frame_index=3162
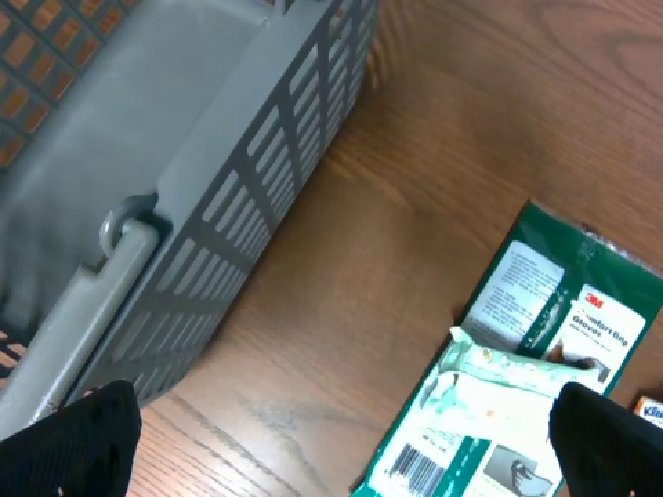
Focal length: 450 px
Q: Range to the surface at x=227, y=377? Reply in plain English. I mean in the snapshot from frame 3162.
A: 39.0 cm from the camera.
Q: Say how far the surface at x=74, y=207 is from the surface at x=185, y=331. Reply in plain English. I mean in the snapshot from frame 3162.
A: roughly 21.6 cm
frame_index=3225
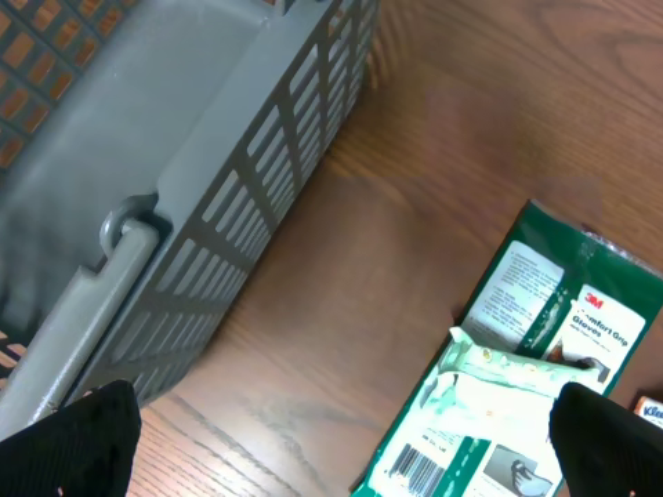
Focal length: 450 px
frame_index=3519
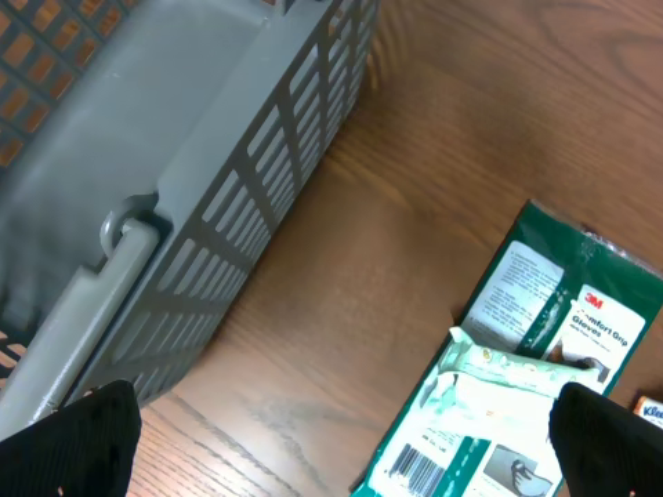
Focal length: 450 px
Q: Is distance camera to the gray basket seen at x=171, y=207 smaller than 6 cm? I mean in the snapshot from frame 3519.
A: no
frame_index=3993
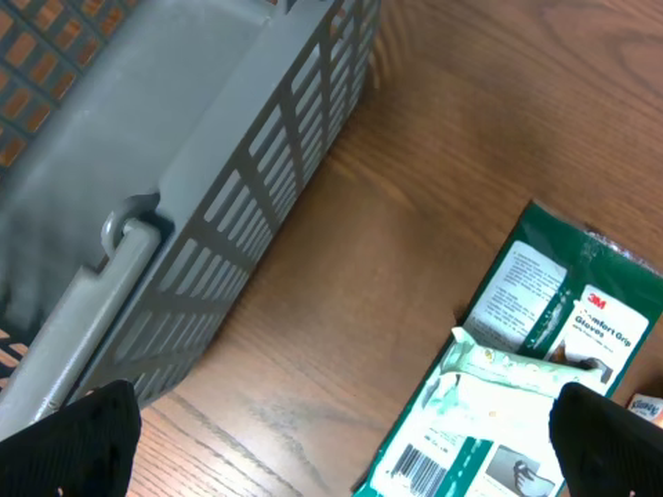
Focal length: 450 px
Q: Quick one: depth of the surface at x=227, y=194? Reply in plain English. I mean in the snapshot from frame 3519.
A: Looks like 19.6 cm.
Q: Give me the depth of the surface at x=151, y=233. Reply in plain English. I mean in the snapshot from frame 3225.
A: It's 13.7 cm away.
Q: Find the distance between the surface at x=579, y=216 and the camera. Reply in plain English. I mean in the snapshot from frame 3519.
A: It's roughly 40.4 cm from the lens.
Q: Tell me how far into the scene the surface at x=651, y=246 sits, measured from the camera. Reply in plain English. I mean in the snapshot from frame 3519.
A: Around 39.6 cm.
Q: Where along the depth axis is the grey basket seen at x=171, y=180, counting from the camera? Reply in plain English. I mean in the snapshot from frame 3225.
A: Estimated at 14.1 cm.
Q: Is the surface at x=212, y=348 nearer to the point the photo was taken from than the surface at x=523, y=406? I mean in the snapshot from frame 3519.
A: no
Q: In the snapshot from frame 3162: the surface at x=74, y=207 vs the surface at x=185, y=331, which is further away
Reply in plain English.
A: The surface at x=74, y=207 sits farther back.
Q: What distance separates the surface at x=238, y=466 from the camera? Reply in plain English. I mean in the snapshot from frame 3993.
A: Roughly 37.5 cm from the viewpoint.
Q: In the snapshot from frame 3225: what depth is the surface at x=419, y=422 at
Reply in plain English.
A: Somewhere near 36.4 cm.
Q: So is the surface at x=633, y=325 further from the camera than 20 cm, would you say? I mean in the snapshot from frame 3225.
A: yes
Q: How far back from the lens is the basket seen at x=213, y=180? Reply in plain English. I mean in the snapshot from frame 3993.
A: The basket seen at x=213, y=180 sits about 14.1 cm away.
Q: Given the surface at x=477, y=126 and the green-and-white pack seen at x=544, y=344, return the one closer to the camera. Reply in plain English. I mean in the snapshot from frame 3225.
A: That's the green-and-white pack seen at x=544, y=344.
